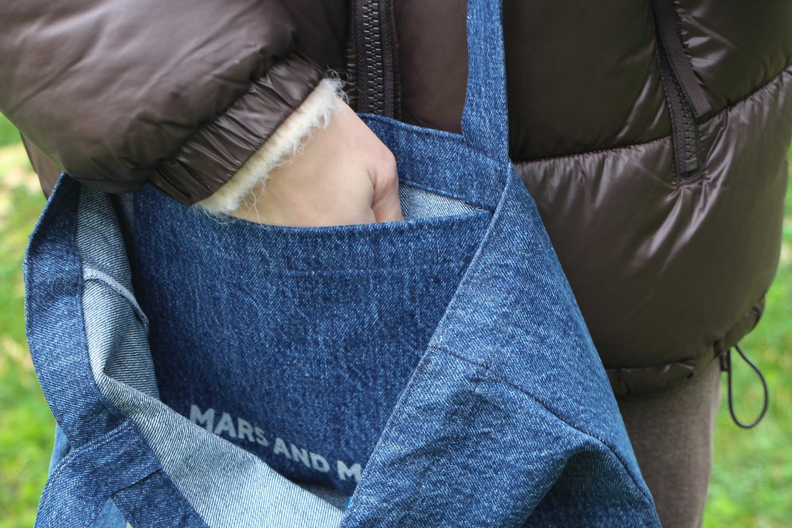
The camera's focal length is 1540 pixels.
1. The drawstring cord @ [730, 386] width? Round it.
Just about 1 inch.
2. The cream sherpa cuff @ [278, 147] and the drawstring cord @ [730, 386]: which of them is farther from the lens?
The drawstring cord lies farther out.
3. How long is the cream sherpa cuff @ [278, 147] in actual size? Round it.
It's 3 inches long.
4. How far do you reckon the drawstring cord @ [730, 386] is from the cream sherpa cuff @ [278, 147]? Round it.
14 inches or so.
